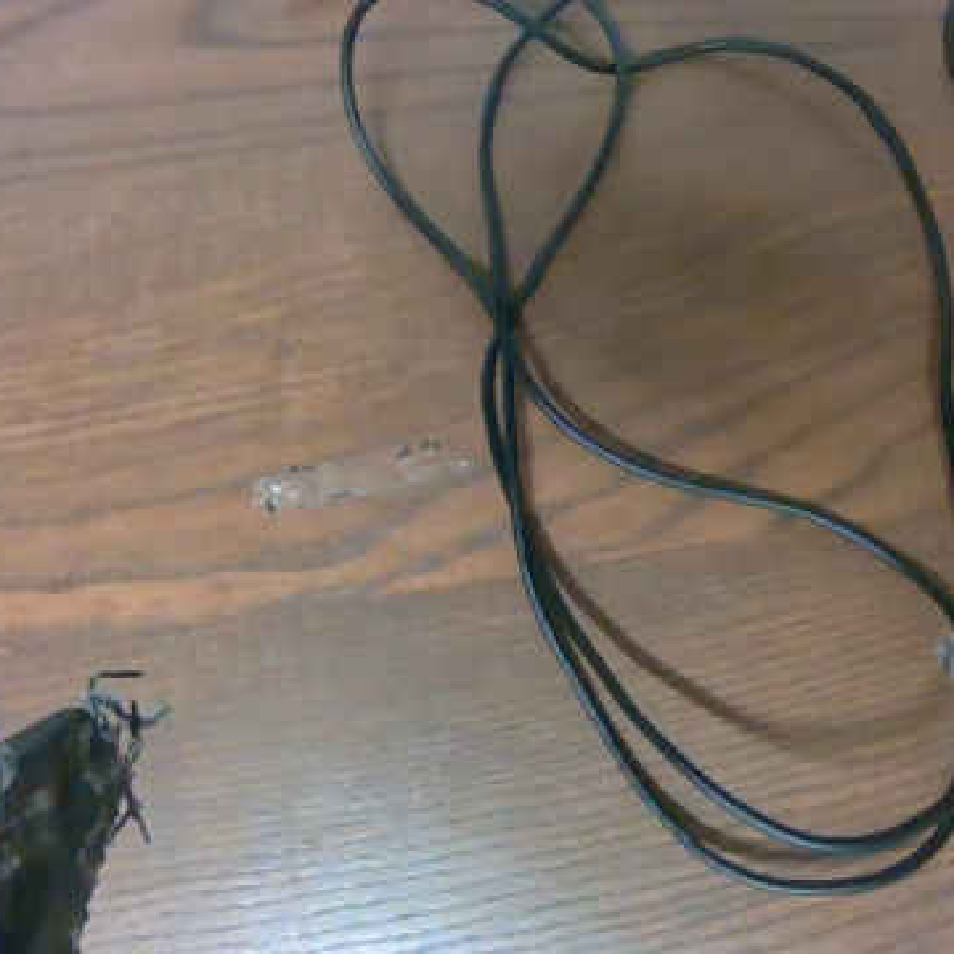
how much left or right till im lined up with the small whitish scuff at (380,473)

Just about 57 mm left.

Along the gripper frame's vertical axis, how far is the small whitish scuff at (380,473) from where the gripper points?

For the arm to point straight at the small whitish scuff at (380,473), its up/down shift in the gripper's own frame is 63 mm down.

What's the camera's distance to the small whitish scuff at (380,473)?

The small whitish scuff at (380,473) sits about 324 mm away.

